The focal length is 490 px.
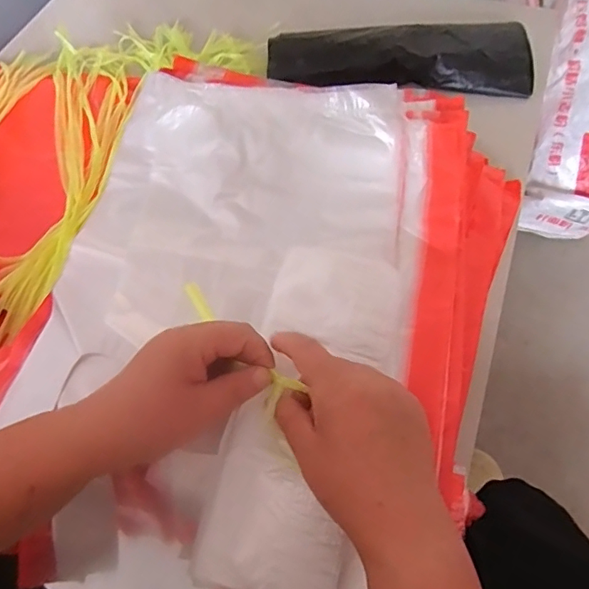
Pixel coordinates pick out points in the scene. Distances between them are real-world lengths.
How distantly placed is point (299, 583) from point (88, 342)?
24.9 cm

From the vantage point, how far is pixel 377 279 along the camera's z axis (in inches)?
15.34

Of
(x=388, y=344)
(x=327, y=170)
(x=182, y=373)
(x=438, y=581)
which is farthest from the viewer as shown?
(x=327, y=170)

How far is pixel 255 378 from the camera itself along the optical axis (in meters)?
0.330

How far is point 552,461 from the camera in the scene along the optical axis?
835 mm

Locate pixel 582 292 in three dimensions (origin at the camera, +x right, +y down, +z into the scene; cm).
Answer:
(58.6, -0.4, 98.9)

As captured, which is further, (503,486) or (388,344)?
(503,486)

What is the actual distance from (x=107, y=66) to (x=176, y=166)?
0.989 feet

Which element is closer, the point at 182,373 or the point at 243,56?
the point at 182,373

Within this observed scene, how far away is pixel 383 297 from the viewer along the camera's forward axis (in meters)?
0.383

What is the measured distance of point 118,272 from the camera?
17.20 inches

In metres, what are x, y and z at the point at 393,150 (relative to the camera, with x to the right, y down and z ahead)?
(0.087, -0.127, 0.427)

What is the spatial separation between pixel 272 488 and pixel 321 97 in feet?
1.050

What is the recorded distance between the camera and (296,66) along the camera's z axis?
0.652 meters

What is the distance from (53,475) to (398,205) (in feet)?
1.093

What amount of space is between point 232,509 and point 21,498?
0.428 feet

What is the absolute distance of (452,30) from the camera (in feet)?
2.109

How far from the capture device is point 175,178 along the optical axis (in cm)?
47.4

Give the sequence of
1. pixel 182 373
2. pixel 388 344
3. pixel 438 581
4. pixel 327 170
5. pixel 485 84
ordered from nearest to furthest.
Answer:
1. pixel 438 581
2. pixel 182 373
3. pixel 388 344
4. pixel 327 170
5. pixel 485 84

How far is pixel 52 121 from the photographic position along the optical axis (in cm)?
64.0

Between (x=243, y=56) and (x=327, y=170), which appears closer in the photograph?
(x=327, y=170)

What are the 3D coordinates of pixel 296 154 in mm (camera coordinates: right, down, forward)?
(2, -129, 449)

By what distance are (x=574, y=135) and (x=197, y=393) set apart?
886mm
